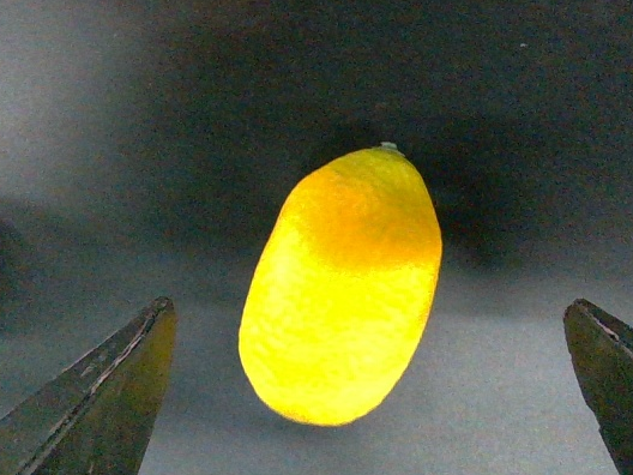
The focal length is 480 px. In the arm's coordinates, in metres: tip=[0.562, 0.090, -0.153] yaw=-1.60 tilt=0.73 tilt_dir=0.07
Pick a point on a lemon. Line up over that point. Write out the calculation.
Lemon: pixel (342, 289)
Spot straight below the gripper: (364, 315)
Error right in the picture ≈ -0.005 m
Error up in the picture ≈ 0.006 m
Picture right, in the arm's axes = (cos(yaw), sin(yaw)) = (cos(-1.60), sin(-1.60)) = (-0.029, -1.000)
Picture up, in the arm's axes = (-sin(yaw), cos(yaw)) = (1.000, -0.029)
Move = error right × picture right + error up × picture up = -0.005 × (-0.029, -1.000) + 0.006 × (1.000, -0.029) = (0.006, 0.005) m
Goal = tip + move = (0.562, 0.090) + (0.006, 0.005) = (0.568, 0.095) m
Distance to move = √(0.006² + 0.005²) = 0.008 m
Already lined up (within 0.02 m)? 0.008 < 0.02, so yes
